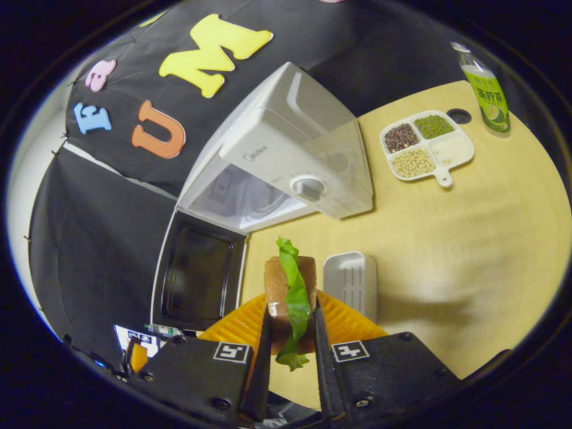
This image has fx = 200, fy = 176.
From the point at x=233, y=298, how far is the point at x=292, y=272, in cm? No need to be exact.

About 43 cm.

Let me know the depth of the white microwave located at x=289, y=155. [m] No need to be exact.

About 0.19 m.

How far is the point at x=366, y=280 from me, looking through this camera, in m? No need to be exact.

About 0.22 m.

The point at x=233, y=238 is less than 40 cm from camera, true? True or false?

False.

